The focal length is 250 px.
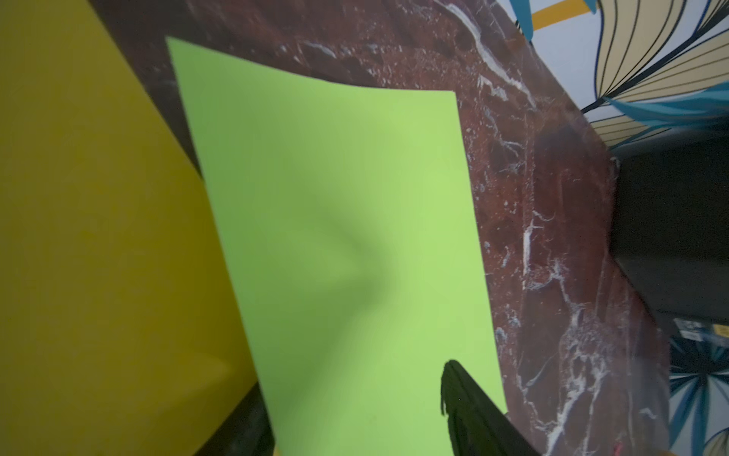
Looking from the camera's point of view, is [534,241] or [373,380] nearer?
[373,380]

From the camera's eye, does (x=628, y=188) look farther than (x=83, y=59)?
Yes

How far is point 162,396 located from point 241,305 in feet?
0.11

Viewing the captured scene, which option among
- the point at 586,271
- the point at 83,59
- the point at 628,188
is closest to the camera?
the point at 83,59

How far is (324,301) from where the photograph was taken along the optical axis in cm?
10.5

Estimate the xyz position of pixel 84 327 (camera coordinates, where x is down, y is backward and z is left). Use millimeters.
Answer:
(26, -70, 77)

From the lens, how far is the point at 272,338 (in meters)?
0.09

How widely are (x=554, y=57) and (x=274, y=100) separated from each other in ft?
0.95

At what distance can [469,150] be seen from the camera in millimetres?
167

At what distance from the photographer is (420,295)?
0.448 ft

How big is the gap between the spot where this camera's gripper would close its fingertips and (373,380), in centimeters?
2.7

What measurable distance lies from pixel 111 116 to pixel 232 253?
0.05 meters

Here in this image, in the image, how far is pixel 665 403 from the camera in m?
0.49

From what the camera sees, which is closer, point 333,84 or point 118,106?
point 118,106

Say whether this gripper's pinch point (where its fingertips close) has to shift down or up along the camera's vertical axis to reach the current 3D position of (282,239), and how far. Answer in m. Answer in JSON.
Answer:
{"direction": "up", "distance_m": 0.046}

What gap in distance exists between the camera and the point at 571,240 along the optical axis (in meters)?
0.26

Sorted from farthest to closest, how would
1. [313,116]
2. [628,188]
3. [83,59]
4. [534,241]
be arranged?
[628,188] > [534,241] > [313,116] > [83,59]

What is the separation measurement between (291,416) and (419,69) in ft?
0.55

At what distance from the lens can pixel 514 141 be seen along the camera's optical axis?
19.9cm

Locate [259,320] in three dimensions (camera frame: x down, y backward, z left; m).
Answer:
(0.031, -0.091, 0.037)

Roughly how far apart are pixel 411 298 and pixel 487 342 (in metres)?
0.08

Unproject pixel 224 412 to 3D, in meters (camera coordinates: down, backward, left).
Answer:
(0.060, -0.088, 0.048)

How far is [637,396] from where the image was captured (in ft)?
1.26

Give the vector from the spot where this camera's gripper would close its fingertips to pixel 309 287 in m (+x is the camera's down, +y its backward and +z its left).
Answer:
(-0.028, -0.006, 0.022)

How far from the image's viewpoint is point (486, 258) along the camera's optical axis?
0.17 metres

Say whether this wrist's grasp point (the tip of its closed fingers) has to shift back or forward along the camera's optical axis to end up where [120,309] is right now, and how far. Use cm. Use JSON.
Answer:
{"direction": "back", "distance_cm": 2.1}

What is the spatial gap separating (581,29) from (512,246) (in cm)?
19.2
